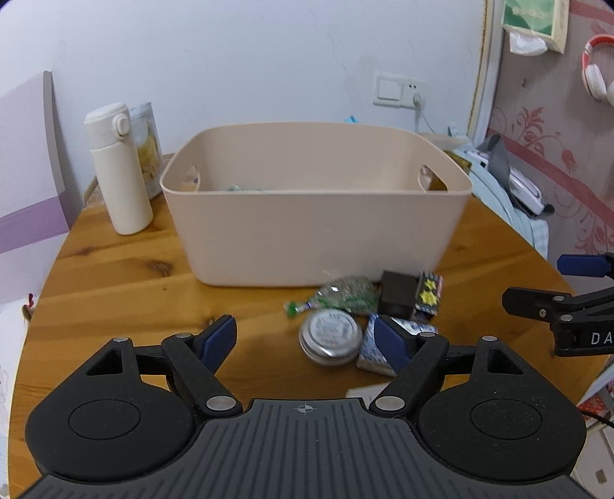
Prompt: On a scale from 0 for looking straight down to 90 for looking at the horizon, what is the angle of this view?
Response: 50 degrees

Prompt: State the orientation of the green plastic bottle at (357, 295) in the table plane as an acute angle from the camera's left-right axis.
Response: 2 degrees

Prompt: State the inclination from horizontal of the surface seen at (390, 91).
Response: 88 degrees

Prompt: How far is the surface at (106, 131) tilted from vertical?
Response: 2 degrees

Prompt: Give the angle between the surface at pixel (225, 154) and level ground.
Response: 83 degrees

